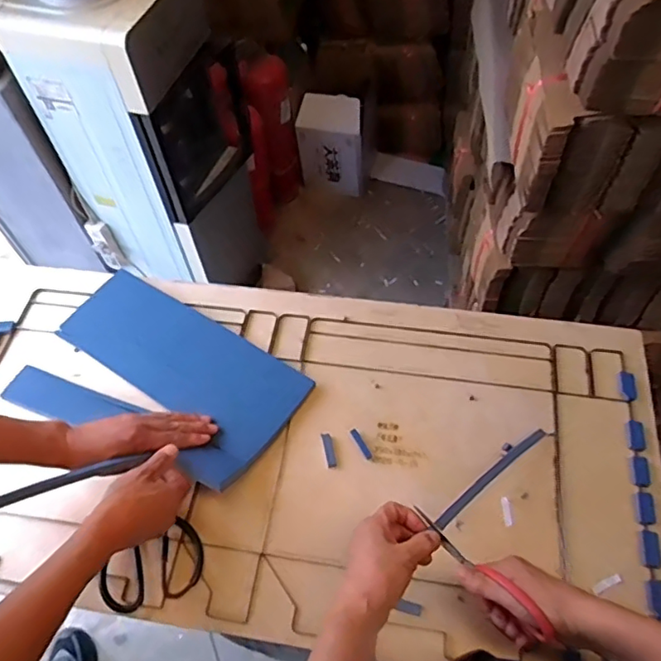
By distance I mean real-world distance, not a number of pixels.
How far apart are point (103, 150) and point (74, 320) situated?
0.608 meters

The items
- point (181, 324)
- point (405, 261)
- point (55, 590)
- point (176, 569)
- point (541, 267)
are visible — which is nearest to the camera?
point (55, 590)

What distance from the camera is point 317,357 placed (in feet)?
2.721

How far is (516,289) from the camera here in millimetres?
1184

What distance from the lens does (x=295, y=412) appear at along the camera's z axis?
0.777 m

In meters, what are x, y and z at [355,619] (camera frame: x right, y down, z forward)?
(0.022, 0.247, 0.486)

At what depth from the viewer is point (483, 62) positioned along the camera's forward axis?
4.317 ft

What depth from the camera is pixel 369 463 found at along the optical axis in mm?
738

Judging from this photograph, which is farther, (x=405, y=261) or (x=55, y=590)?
(x=405, y=261)

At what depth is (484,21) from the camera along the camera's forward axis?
1320mm

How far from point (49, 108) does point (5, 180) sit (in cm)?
31.6

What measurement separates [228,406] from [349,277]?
132.7 centimetres

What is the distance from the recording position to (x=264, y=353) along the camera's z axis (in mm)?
819

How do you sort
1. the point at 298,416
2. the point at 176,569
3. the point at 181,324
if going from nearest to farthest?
the point at 176,569
the point at 298,416
the point at 181,324

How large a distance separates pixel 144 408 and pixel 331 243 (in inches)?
55.30

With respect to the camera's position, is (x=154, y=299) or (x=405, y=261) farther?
(x=405, y=261)

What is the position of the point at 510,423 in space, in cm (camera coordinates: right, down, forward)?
(24.3, 12.6, 76.7)

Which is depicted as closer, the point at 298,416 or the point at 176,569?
the point at 176,569

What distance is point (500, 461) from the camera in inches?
28.98

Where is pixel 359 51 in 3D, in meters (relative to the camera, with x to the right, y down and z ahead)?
(0.098, -0.956, 1.948)

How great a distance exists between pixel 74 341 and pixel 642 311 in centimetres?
112.4

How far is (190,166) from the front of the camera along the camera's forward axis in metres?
1.428

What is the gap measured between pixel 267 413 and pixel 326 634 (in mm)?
335
